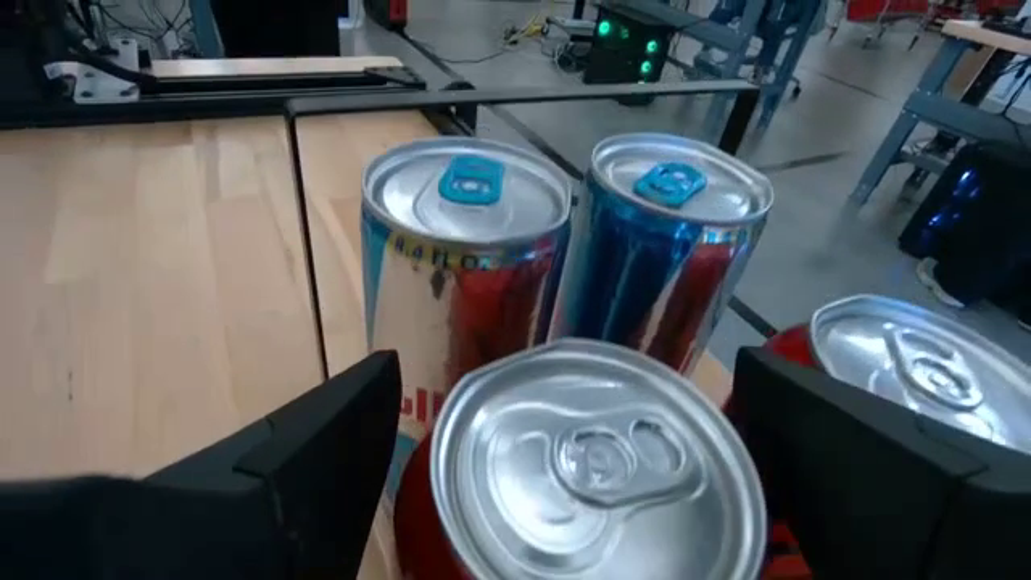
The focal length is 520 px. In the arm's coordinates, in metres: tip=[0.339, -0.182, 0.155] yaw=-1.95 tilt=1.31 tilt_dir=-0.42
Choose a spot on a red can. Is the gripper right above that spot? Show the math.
Red can: at (580, 468)
Spot straight below the gripper: (562, 378)
Error right in the image ≈ 0.000 m
Error up in the image ≈ -0.027 m
Image right, in the arm's axes = (cos(yaw), sin(yaw)) = (cos(-1.95), sin(-1.95)) = (-0.370, -0.929)
Image up, in the arm's axes = (-sin(yaw), cos(yaw)) = (0.929, -0.370)
Move = error right * image right + error up * image up = 0.000 * (-0.370, -0.929) + (-0.027) * (0.929, -0.370) = (-0.025, 0.010) m
Goal = tip + move = (0.339, -0.182) + (-0.025, 0.010) = (0.314, -0.172) m
Distance to move = sqrt((-0.025)^2 + 0.010^2) = 0.027 m
Lined up (within 0.02 m)? 0.027 >= 0.02, so no
